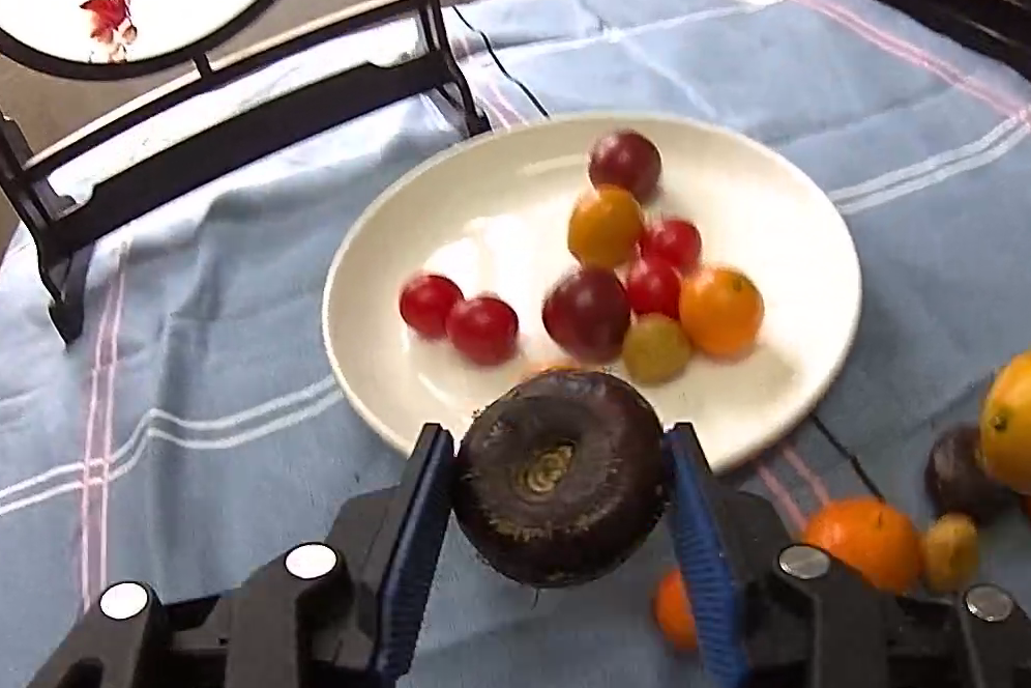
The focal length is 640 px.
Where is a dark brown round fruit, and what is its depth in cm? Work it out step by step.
Location: (561, 461)
Edge pixels: (458, 479), (661, 479)
Size in the image = 661 − 458 = 203 px
Actual size ≈ 3.7 cm
Distance = focal length × actual size / size in the image = 640 × 3.7 / 203 = 11.7 cm
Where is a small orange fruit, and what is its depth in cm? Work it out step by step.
Location: (722, 311)
Edge pixels: (721, 266), (721, 357)
Size in the image = 357 − 266 = 91 px
Actual size ≈ 3.8 cm
Distance = focal length × actual size / size in the image = 640 × 3.8 / 91 = 26.7 cm
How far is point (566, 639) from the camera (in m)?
0.197
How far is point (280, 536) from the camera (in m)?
0.237
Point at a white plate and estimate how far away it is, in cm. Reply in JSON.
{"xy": [480, 213], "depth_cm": 36.6}
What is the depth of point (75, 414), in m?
0.296
